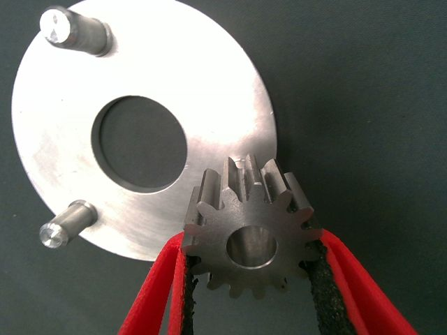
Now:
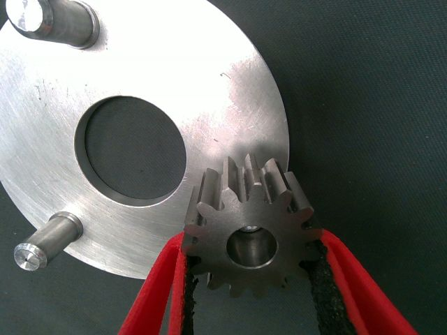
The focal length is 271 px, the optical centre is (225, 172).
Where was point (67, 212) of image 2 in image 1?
[84, 200]
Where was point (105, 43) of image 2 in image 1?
[116, 51]
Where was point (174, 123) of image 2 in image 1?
[176, 119]
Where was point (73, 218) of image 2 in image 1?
[89, 205]
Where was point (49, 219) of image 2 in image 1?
[69, 205]
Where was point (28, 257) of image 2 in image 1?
[52, 236]
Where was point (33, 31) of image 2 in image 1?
[61, 42]
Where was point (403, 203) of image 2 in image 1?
[382, 188]
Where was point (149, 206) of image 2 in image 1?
[155, 193]
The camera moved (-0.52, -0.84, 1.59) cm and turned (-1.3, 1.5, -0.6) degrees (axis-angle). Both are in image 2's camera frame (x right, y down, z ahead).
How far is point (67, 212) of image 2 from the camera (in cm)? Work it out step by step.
In image 1: (84, 200)
Lens distortion: small
Without the rotation = (84, 200) rotated by (1.3, -1.5, 0.6) degrees = (75, 193)
Parallax in y = 193 − 212 = -19 px
Pixels from centre = 193 − 172 = 21 px
Depth = (focal length × move down − pixels from centre × move ahead) / parallax = (271 × (-0.84) − 21 × 1.59) / (-19) = (-227.64 − 33.39) / (-19) = -261.03 / (-19) = 13.7 cm
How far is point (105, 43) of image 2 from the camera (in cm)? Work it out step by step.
In image 1: (116, 51)
Lens distortion: small
Without the rotation = (116, 51) rotated by (1.3, -1.5, 0.6) degrees = (108, 41)
Parallax in x = 108 − 105 = 3 px, too small to triangulate
Depth by eye ≈ 10.0 cm
